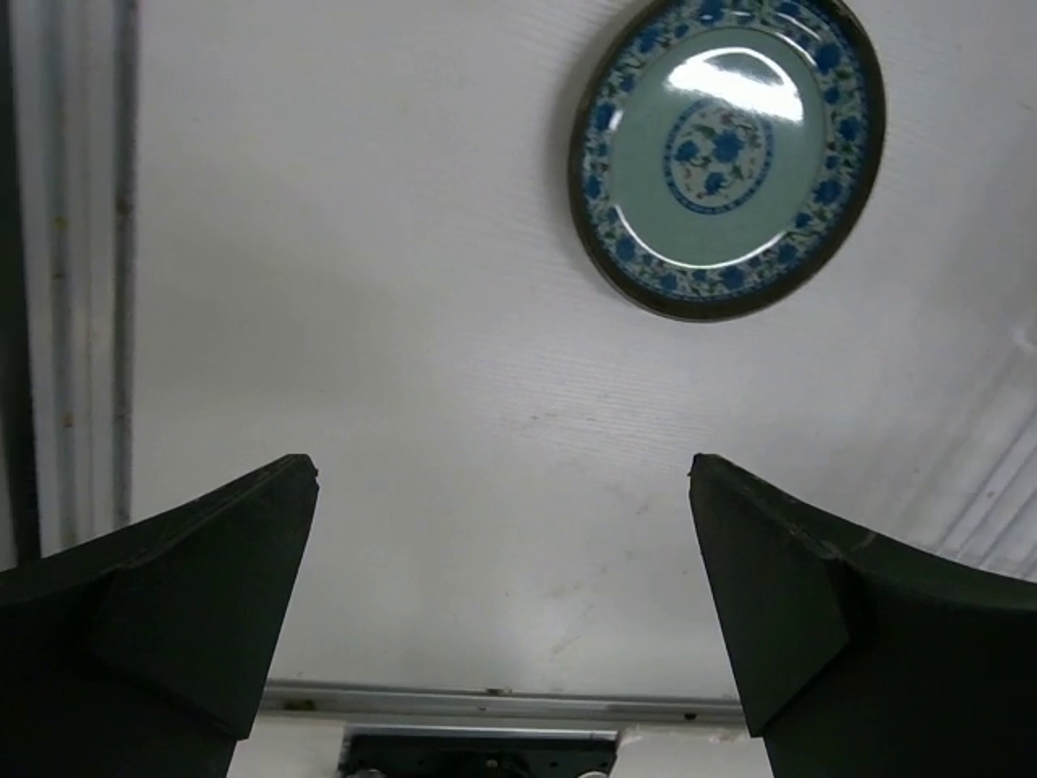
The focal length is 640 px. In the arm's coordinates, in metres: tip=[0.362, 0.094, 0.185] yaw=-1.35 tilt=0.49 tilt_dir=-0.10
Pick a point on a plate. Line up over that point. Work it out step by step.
Plate: pixel (729, 133)
Where the gripper would land: (451, 286)
Error right in the image: about 0.130 m
Error up in the image: about 0.067 m
Image right, in the arm's axes = (cos(yaw), sin(yaw)) = (cos(-1.35), sin(-1.35)) = (0.219, -0.976)
Image up, in the arm's axes = (-sin(yaw), cos(yaw)) = (0.976, 0.219)
Move = error right * image right + error up * image up = 0.130 * (0.219, -0.976) + 0.067 * (0.976, 0.219) = (0.094, -0.112) m
New position = tip + move = (0.362, 0.094) + (0.094, -0.112) = (0.456, -0.018) m
Length of the move = sqrt(0.094^2 + (-0.112)^2) = 0.146 m
Lined up before moving (within 0.02 m)? 0.146 >= 0.02, so no
